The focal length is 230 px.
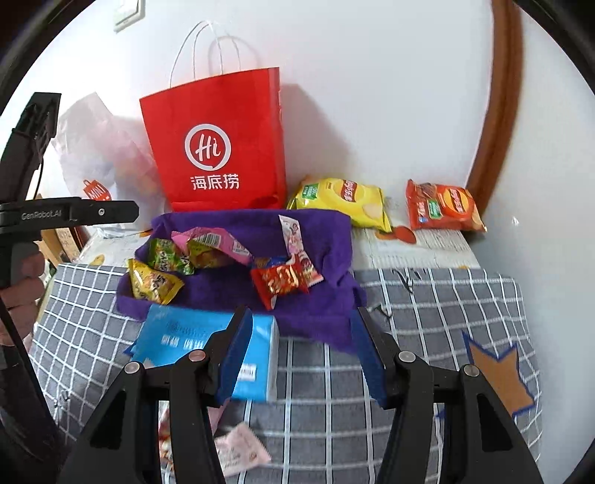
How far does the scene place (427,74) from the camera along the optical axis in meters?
0.295

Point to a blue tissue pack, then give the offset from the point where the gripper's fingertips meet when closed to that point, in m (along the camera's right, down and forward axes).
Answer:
(176,338), offset (-0.127, 0.050, 0.067)

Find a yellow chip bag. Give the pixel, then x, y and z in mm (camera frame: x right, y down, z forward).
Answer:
(346, 201), at (81, -93, 405)

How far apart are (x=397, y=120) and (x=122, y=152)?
53.8 centimetres

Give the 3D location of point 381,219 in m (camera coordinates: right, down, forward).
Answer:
(0.144, -0.060, 0.394)

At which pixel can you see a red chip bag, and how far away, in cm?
(443, 207), 40.5 cm

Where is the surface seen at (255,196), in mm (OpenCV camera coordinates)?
(-78, -96, 378)

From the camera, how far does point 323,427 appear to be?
186mm

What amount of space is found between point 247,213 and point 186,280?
154mm

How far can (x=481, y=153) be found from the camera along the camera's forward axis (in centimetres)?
38.0

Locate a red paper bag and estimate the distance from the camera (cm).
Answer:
(219, 142), 31.3 cm

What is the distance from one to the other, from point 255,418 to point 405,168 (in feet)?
1.719

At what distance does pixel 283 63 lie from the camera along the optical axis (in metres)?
0.308

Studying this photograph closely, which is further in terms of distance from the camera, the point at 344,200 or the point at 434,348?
the point at 344,200

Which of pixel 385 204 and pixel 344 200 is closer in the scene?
pixel 344 200

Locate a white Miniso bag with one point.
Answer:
(100, 164)

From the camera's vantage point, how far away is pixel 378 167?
0.453 meters

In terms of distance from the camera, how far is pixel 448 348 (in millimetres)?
235

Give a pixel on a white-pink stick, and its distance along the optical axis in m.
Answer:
[294,233], 0.353 m

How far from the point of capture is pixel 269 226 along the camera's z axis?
0.389 m

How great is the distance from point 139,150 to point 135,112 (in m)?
0.110

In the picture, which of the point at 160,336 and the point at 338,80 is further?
the point at 338,80

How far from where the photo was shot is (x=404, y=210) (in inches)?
18.11
